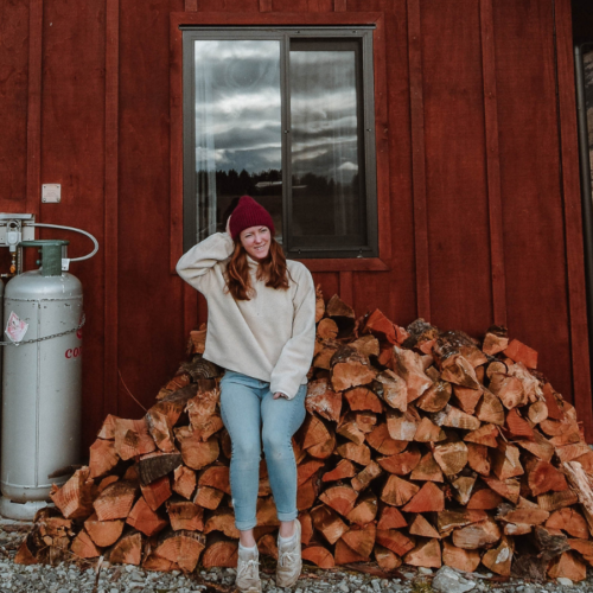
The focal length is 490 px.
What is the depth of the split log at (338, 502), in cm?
236.9
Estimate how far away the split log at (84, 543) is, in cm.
240.2
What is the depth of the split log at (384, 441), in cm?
241.6
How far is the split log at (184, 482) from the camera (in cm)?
237.1
